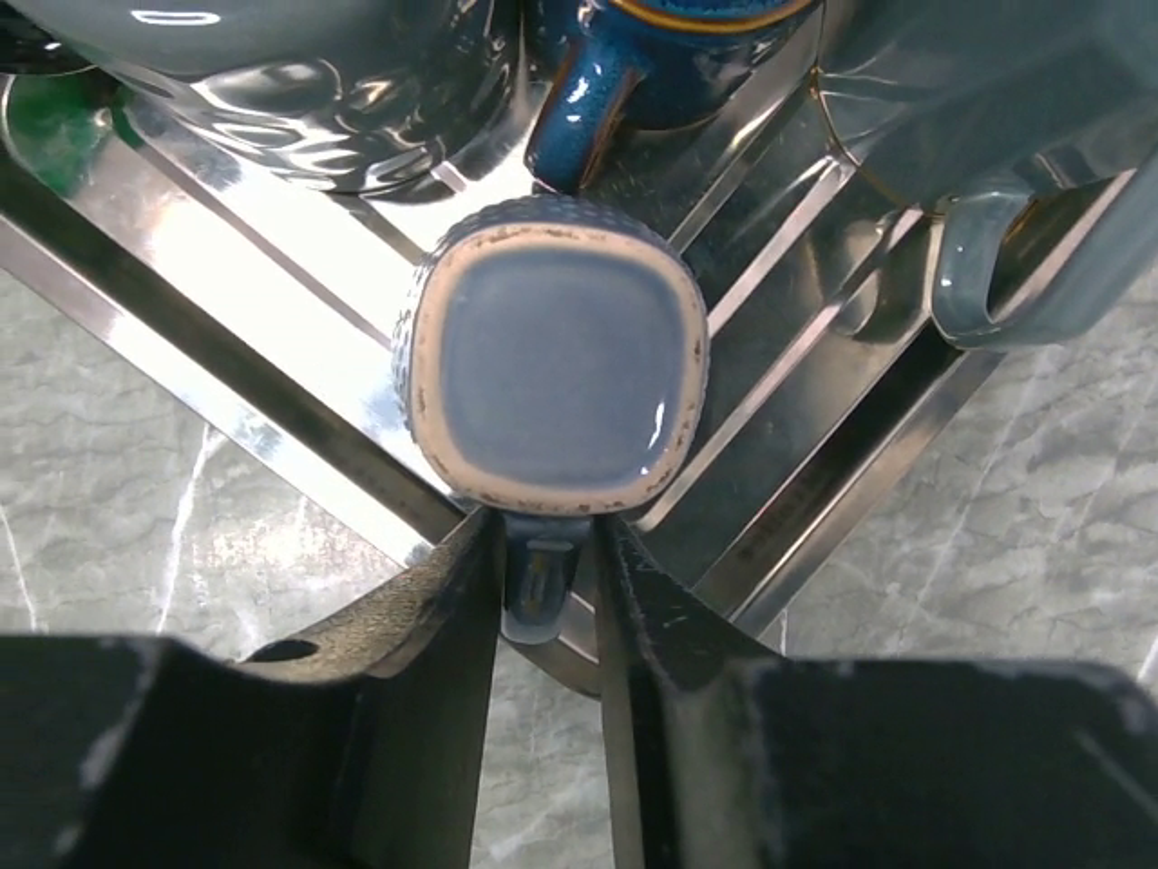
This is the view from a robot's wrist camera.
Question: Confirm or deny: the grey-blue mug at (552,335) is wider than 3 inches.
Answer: no

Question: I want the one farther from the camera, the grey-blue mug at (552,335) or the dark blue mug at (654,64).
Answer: the dark blue mug

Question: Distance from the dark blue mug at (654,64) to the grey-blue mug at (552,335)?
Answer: ~2.7 inches

